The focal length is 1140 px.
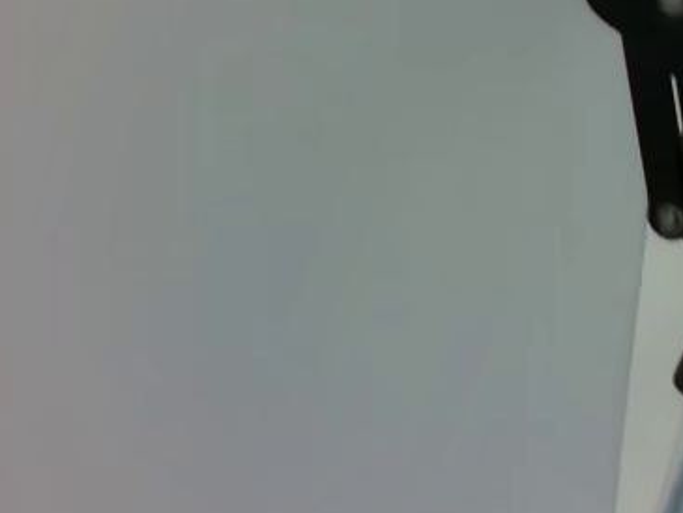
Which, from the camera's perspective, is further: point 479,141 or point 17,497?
point 479,141

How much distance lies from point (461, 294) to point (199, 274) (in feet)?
0.328

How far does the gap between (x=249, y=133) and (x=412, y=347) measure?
93 millimetres

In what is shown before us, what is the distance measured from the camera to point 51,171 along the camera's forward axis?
356 mm

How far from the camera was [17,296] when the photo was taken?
13.44 inches

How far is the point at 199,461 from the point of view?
35.2 cm

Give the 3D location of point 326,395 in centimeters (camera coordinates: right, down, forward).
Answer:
(-0.5, 4.6, 37.8)

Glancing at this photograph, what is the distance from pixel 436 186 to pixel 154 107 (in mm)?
109

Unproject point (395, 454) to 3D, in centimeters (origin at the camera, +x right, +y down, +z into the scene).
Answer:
(1.8, 6.6, 38.3)

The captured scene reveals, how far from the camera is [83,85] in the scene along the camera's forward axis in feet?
1.210

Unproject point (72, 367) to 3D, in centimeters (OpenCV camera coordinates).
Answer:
(-8.0, 3.3, 34.3)

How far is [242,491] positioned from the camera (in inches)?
14.01

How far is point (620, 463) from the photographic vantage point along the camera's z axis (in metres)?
0.425

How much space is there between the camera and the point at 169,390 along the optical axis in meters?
0.354

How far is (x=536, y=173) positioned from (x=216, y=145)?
13.3 cm

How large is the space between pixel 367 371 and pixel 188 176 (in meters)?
0.089

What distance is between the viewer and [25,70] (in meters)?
0.361

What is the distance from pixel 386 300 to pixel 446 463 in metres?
0.059

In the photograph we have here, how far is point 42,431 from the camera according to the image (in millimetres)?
334
